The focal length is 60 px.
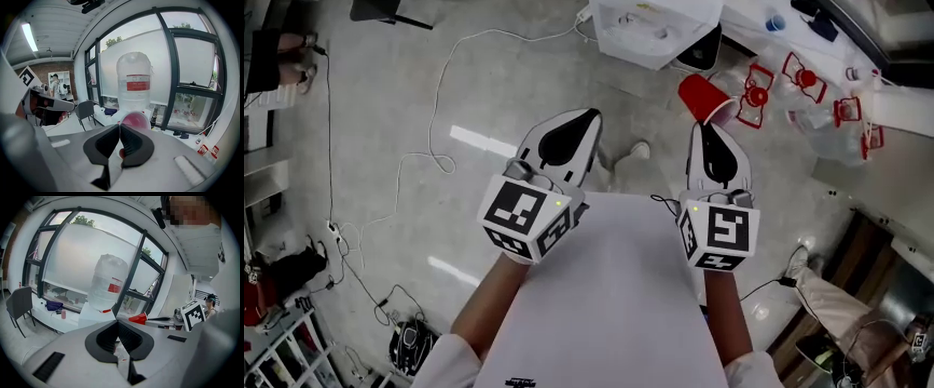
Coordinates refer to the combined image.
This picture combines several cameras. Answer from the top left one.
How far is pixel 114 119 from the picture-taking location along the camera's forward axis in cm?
44.2

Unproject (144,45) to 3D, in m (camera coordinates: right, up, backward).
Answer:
(0.411, 0.824, -0.701)

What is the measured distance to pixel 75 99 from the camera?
252.3 cm

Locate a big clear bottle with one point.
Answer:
[133,83]

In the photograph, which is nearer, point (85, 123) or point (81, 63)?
point (85, 123)

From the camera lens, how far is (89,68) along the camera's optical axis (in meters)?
1.889

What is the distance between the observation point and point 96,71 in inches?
57.63

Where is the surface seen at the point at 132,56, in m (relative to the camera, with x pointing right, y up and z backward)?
(0.077, 0.247, -0.305)

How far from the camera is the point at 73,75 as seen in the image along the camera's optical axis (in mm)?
2311

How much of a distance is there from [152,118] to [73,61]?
12.463 feet

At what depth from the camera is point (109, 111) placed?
4.262 feet

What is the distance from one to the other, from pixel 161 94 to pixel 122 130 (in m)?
0.905

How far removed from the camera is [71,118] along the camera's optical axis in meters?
1.593

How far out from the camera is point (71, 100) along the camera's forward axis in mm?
2231

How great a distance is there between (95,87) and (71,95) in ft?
4.420

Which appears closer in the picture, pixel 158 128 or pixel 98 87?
pixel 158 128

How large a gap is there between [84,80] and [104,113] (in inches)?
64.05

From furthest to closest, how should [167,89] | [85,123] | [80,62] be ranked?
[80,62] > [85,123] > [167,89]
